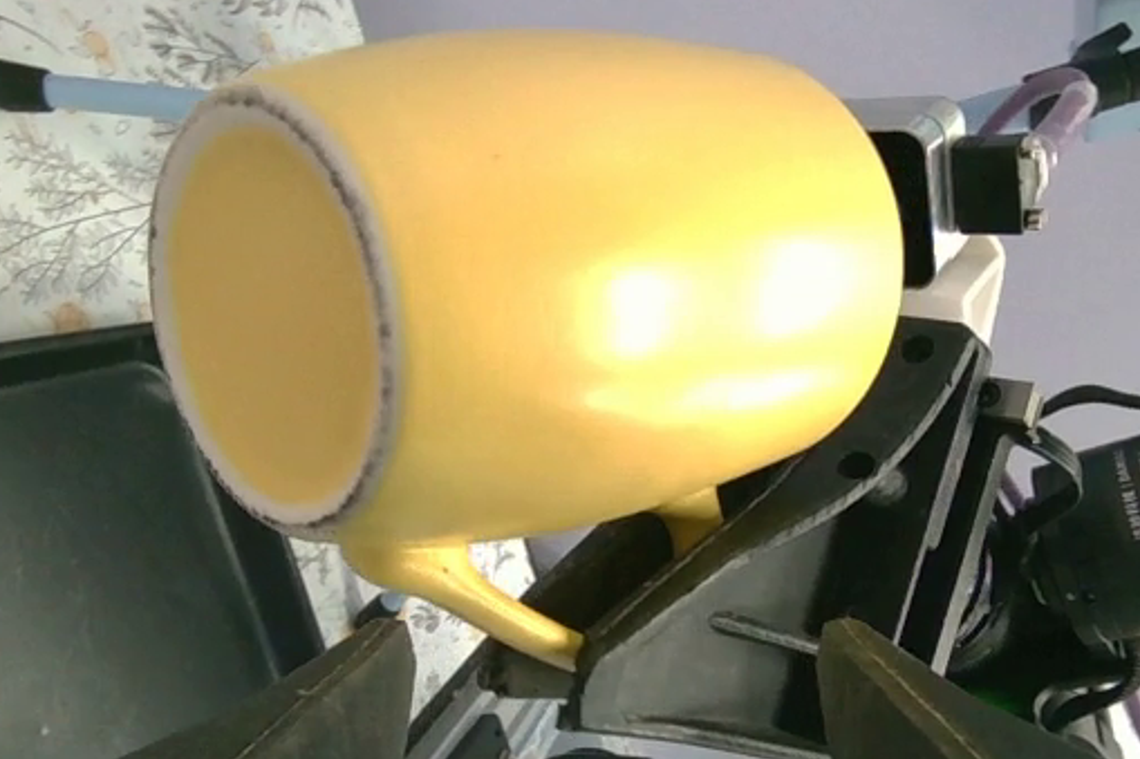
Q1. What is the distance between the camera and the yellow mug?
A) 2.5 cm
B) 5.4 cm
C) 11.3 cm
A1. C)

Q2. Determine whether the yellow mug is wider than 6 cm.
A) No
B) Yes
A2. B)

